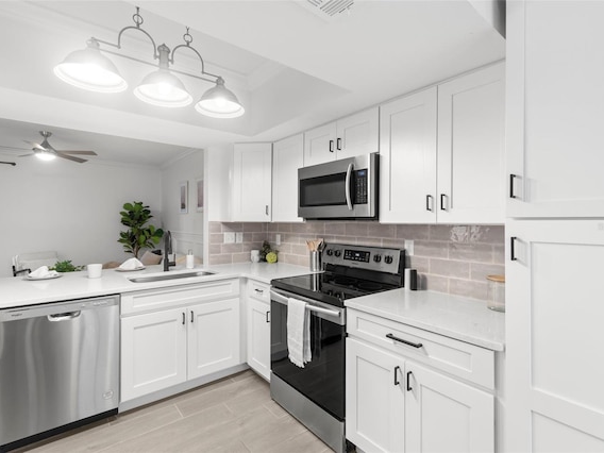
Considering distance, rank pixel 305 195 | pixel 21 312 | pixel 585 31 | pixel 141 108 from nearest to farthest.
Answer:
pixel 585 31 → pixel 21 312 → pixel 141 108 → pixel 305 195

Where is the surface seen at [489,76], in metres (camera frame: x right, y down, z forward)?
(0.90, -0.72, 1.53)

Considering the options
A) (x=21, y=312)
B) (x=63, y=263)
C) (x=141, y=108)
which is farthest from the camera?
(x=63, y=263)

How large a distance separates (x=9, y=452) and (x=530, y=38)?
3293 millimetres

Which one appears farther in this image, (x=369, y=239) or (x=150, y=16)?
(x=369, y=239)

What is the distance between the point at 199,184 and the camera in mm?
5063

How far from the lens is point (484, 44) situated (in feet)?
4.54

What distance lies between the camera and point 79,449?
73.3 inches

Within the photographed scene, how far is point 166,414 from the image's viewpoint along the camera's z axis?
2226mm

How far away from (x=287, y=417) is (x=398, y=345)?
3.75 feet

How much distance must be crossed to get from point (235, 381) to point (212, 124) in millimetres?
2158

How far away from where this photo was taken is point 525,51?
1148mm

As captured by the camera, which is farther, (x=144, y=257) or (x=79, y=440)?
(x=144, y=257)

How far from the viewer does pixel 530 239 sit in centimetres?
115

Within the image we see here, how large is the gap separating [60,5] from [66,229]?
509 cm

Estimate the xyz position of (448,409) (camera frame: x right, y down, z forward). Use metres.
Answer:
(0.63, 0.79, 1.37)

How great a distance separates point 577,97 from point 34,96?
2.57 metres

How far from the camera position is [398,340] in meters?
1.52

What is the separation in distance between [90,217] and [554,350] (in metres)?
6.87

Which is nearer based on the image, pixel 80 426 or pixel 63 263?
pixel 80 426

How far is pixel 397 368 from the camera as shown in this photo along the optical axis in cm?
154

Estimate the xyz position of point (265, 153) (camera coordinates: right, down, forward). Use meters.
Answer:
(-0.35, -0.70, 3.01)

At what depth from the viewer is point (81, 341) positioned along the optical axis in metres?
1.99
